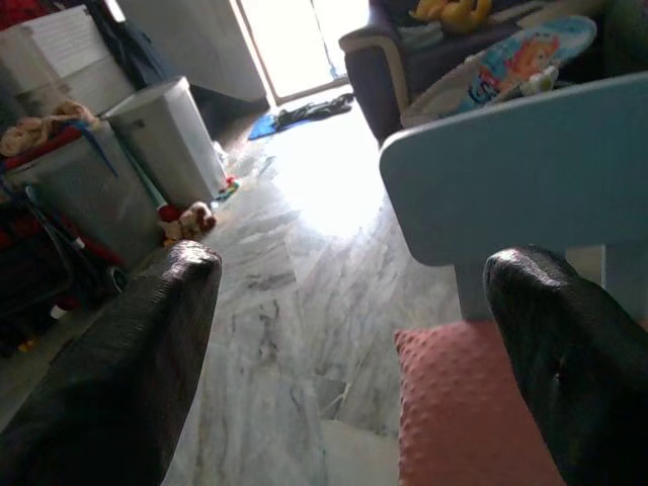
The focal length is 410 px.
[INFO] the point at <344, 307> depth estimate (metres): 1.185
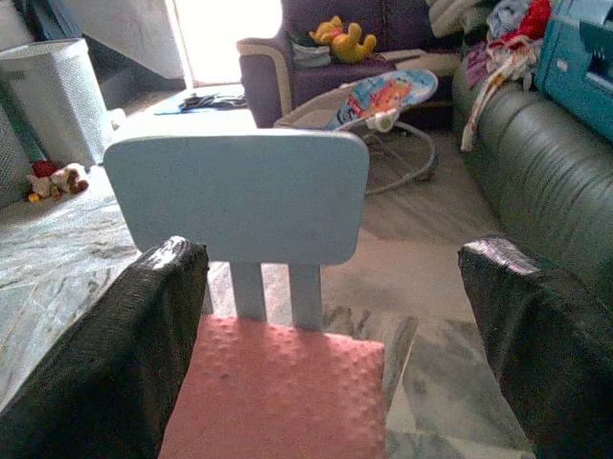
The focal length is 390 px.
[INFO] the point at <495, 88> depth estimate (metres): 1.193
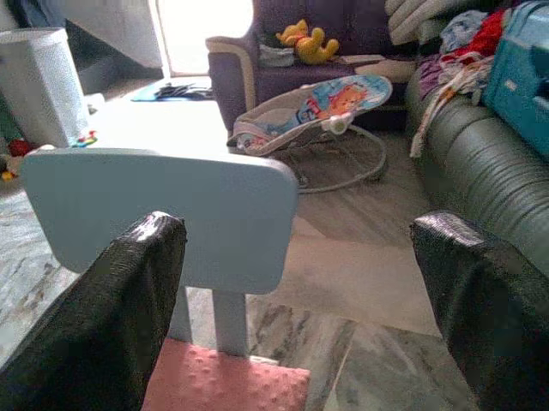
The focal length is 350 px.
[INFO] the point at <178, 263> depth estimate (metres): 0.098
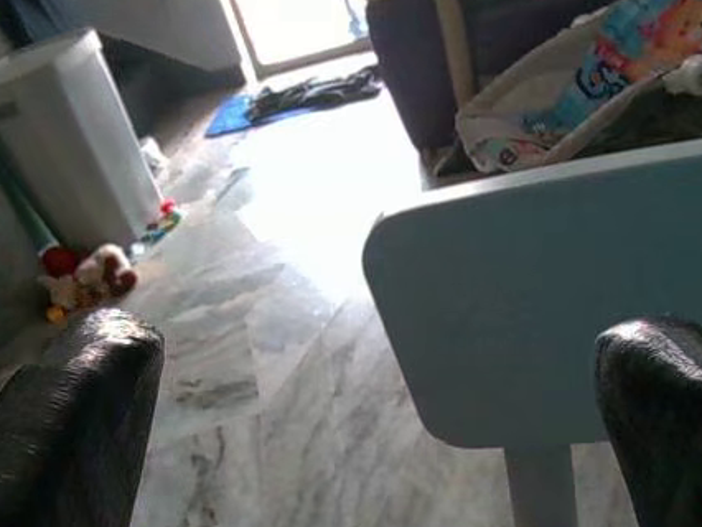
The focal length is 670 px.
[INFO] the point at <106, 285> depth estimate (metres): 1.712
